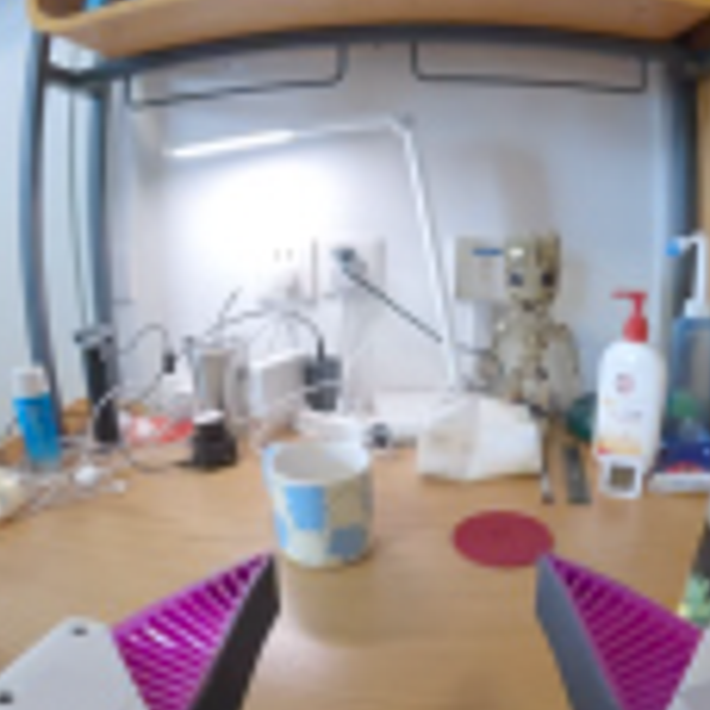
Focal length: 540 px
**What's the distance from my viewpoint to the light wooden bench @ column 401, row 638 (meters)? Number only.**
0.330

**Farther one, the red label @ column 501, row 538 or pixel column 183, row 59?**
pixel column 183, row 59

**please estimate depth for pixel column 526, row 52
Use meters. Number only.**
0.640

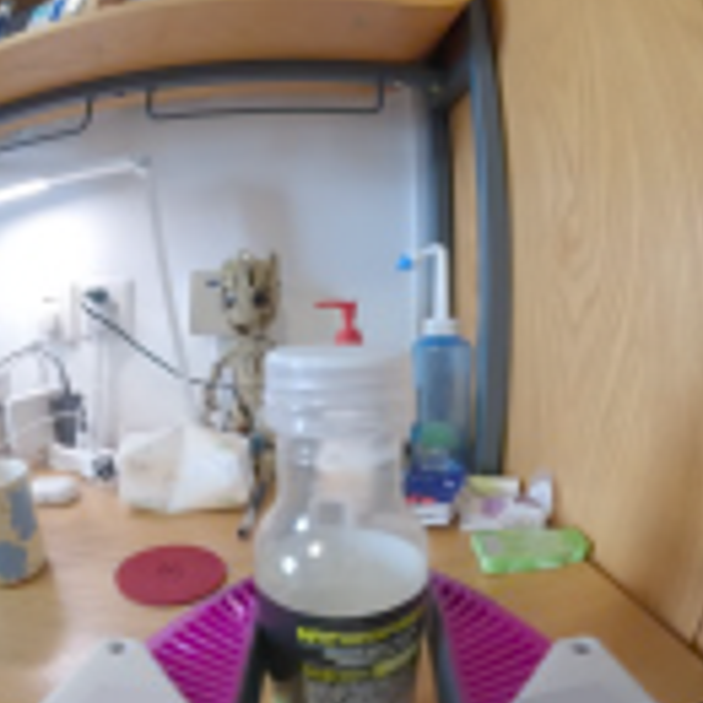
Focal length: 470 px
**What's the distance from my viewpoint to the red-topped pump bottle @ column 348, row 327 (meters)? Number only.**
0.436

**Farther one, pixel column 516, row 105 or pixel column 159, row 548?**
pixel column 516, row 105

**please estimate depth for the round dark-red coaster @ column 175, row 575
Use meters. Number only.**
0.304

